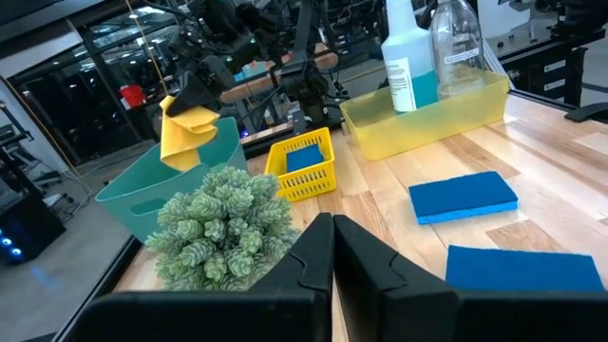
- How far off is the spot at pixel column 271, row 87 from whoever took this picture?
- 76.7 inches
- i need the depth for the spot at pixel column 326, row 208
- 17.7 inches
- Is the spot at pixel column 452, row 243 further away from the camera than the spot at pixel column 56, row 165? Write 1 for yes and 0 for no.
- 0
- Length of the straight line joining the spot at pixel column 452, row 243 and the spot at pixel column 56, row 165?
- 232.4 inches
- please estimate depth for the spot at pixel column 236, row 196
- 10.9 inches
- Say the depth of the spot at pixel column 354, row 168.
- 20.7 inches
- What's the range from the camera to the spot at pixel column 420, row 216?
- 13.8 inches
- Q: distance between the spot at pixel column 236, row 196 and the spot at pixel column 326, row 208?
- 7.8 inches
